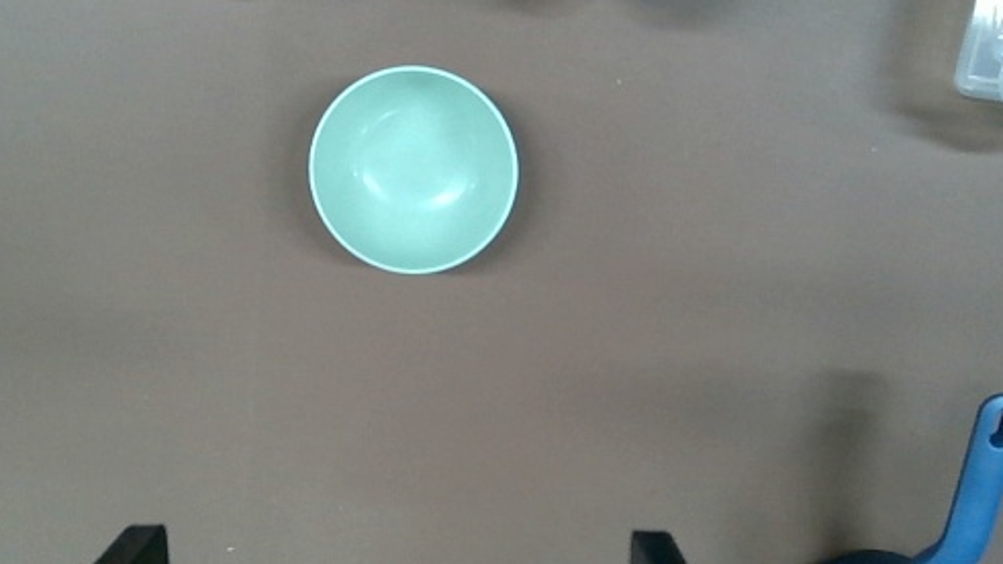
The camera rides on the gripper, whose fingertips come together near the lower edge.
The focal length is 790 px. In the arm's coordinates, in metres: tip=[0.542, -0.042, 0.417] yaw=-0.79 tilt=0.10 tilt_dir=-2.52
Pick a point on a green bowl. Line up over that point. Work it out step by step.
Green bowl: pixel (415, 154)
Going straight down, the gripper lands at: (446, 223)
Error right in the picture: about -0.021 m
Error up in the picture: about 0.048 m
Picture right, in the arm's axes = (cos(yaw), sin(yaw)) = (cos(-0.79), sin(-0.79)) = (0.704, -0.710)
Picture up, in the arm's axes = (-sin(yaw), cos(yaw)) = (0.710, 0.704)
Move = error right * picture right + error up * picture up = -0.021 * (0.704, -0.710) + 0.048 * (0.710, 0.704) = (0.019, 0.049) m
New position = tip + move = (0.542, -0.042) + (0.019, 0.049) = (0.561, 0.007) m
Distance to move = sqrt(0.019^2 + 0.049^2) = 0.053 m
Lined up before moving (within 0.02 m)? 0.053 >= 0.02, so no
